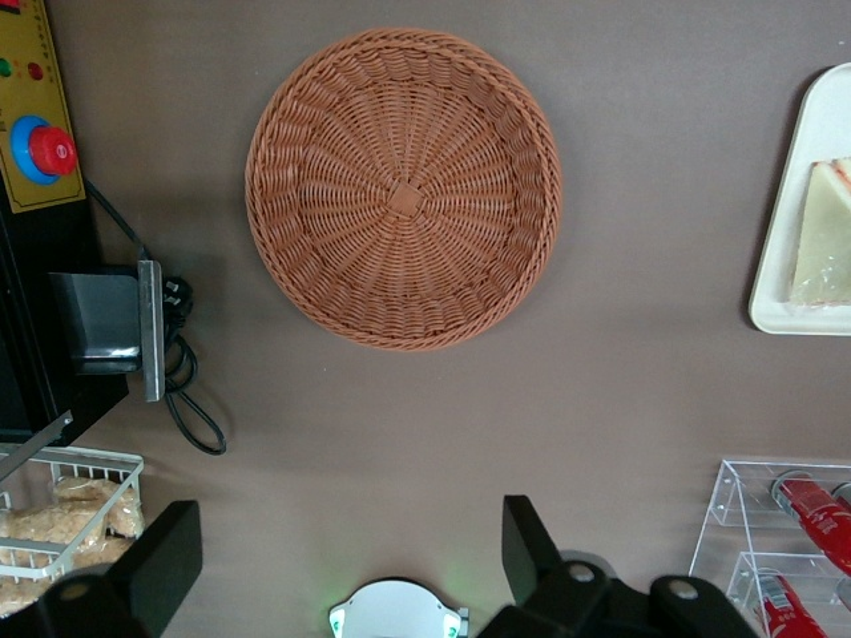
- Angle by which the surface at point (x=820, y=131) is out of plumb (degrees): 90 deg
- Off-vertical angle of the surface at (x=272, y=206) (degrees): 36 deg
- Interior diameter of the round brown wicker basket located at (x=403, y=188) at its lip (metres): 0.27 metres
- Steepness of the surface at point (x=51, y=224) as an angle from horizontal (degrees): 87 deg
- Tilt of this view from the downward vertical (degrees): 21 deg
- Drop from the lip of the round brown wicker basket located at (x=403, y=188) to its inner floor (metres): 0.05 metres
